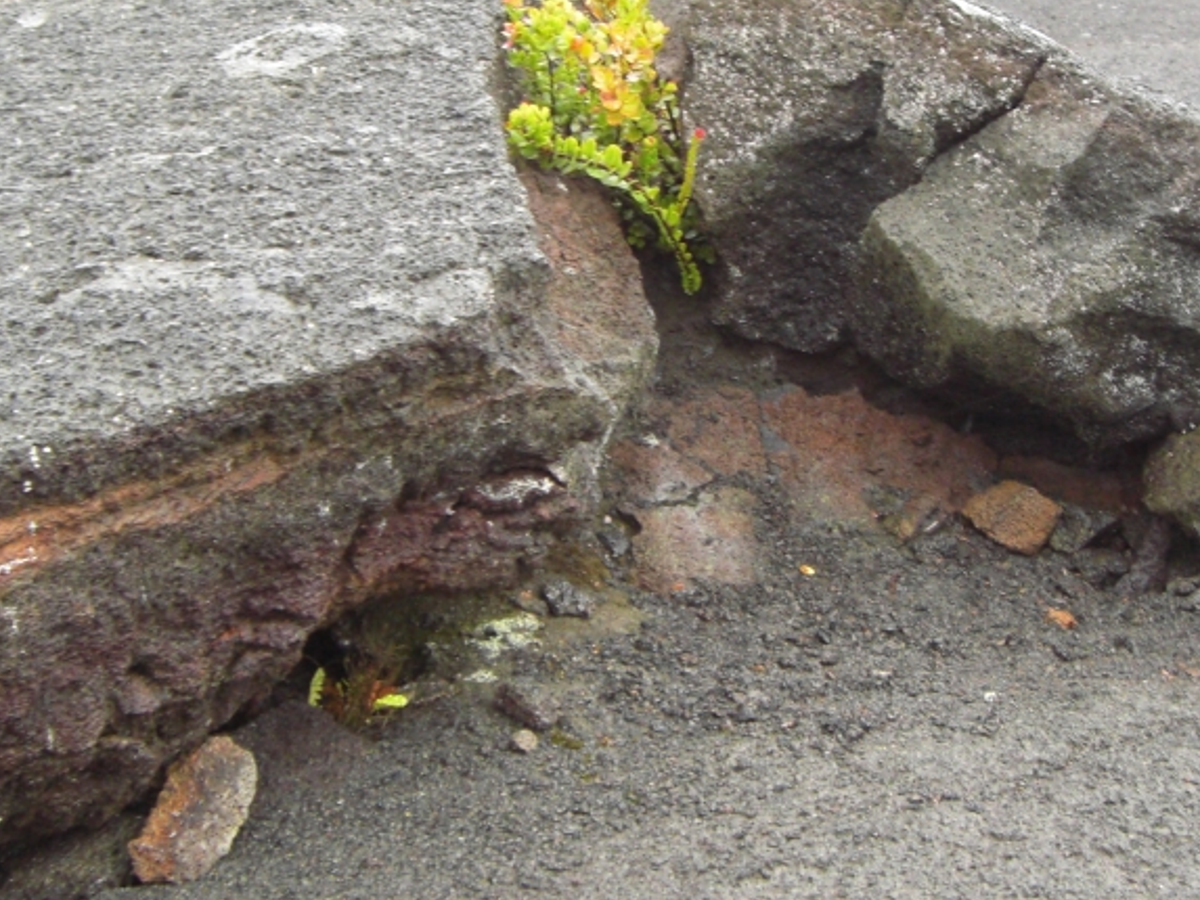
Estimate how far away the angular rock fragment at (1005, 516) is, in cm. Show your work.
Edge pixels: (969, 497), (1047, 542)
Real size ~ 17.1 cm
Apparent size = sqrt((1047 - 969)**2 + (542 - 497)**2) = 90 px
Focal length ~ 1490 px
Distance = focal length * real size / apparent size = 1490 * 17.1 / 90 = 283.1 cm
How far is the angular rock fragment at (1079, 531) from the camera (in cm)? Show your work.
Edge pixels: (1059, 514), (1115, 525)
Real size ~ 10.9 cm
Apparent size = sqrt((1115 - 1059)**2 + (525 - 514)**2) = 57 px
Distance = focal length * real size / apparent size = 1490 * 10.9 / 57 = 284.9 cm
